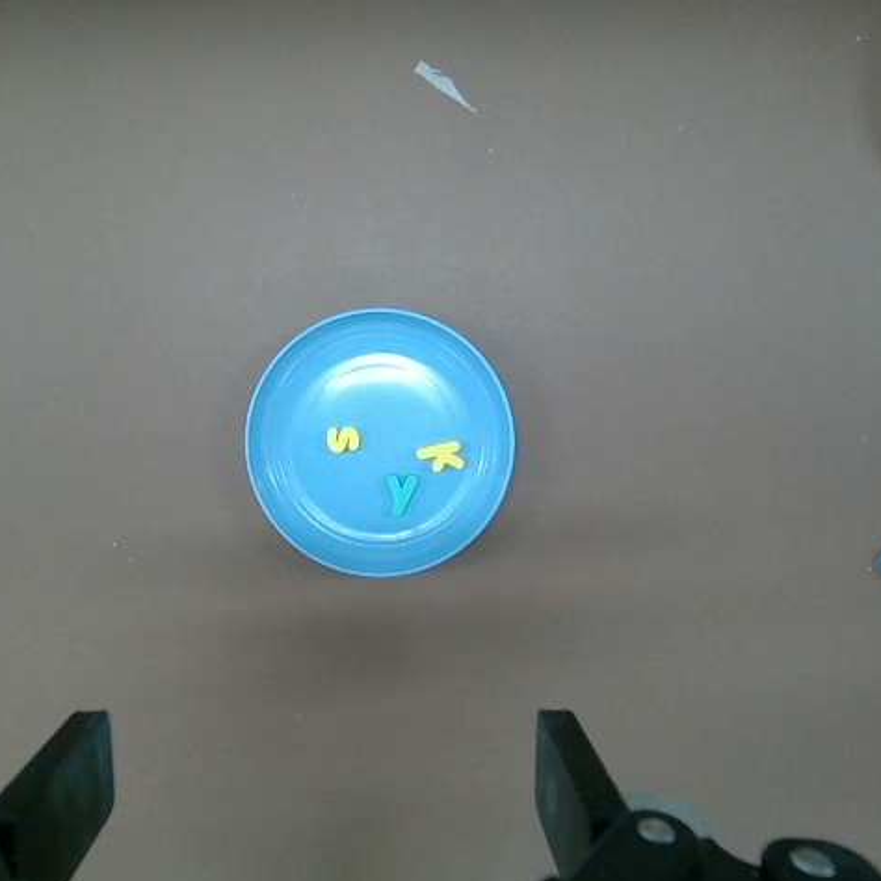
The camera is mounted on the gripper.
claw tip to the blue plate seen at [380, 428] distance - 390 mm
